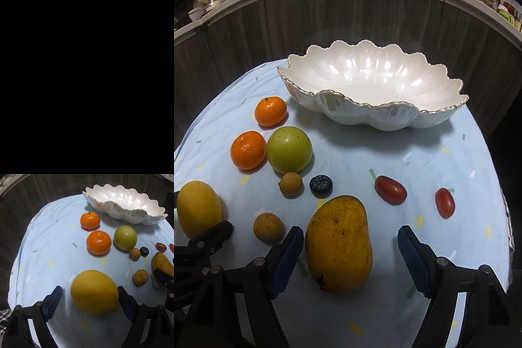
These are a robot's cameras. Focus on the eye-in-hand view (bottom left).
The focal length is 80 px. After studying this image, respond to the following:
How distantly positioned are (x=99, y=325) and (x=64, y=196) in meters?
0.677

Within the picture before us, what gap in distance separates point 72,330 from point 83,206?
355 millimetres

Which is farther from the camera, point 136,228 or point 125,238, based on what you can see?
point 136,228

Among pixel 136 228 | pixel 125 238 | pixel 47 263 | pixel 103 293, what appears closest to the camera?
pixel 103 293

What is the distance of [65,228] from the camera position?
0.198 m

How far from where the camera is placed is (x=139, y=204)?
0.773 ft

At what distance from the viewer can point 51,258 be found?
15.9 centimetres

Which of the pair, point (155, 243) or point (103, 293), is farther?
point (155, 243)

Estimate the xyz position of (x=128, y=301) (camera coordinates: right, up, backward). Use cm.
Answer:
(4.3, -4.2, -7.1)

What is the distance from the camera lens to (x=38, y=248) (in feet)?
0.580

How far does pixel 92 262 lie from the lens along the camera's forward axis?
0.484 ft

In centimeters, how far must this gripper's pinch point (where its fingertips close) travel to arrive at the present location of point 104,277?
5.1

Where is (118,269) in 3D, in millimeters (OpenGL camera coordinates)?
(54, -15, -136)

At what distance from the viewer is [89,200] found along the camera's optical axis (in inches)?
6.56

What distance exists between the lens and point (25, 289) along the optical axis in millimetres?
130

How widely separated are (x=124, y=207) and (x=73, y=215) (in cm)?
19.1

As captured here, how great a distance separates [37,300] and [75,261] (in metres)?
0.105

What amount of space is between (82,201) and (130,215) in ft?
0.793

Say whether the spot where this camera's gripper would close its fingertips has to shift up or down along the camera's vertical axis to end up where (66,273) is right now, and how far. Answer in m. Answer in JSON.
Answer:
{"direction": "up", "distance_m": 0.019}

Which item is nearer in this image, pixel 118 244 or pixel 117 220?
pixel 118 244

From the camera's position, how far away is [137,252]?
0.130 meters

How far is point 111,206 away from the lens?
0.141 m

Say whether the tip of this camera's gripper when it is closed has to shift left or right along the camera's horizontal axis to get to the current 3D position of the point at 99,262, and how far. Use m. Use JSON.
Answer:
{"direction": "right", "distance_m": 0.019}

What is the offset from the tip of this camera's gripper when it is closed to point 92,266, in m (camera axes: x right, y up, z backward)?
(0.006, 0.031, -0.015)

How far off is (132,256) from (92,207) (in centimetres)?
22.5

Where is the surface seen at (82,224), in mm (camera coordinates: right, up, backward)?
(-10, 85, -177)

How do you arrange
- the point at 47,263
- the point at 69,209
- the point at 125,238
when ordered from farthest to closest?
the point at 69,209
the point at 47,263
the point at 125,238
